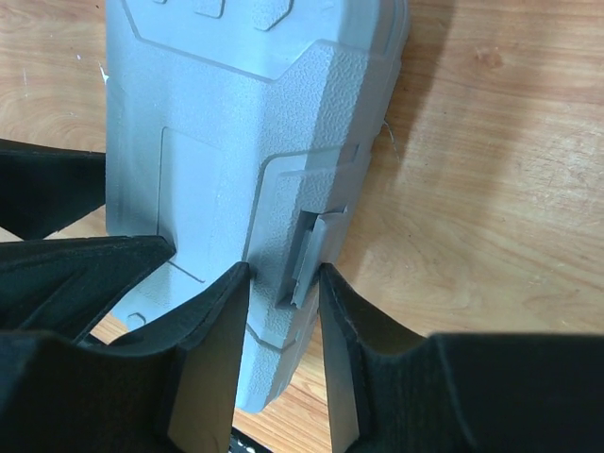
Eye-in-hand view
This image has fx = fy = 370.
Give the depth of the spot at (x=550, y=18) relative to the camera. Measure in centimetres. Depth: 11.7 centimetres.
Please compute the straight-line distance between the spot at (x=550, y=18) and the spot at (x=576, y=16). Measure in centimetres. Close to 0.7 centimetres.
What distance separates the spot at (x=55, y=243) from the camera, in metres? Approximately 0.142 metres.
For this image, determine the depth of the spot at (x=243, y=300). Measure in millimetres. I'd say 129 millimetres.
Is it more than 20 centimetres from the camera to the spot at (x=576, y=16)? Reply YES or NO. NO.
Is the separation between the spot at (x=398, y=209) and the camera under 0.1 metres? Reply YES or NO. NO.
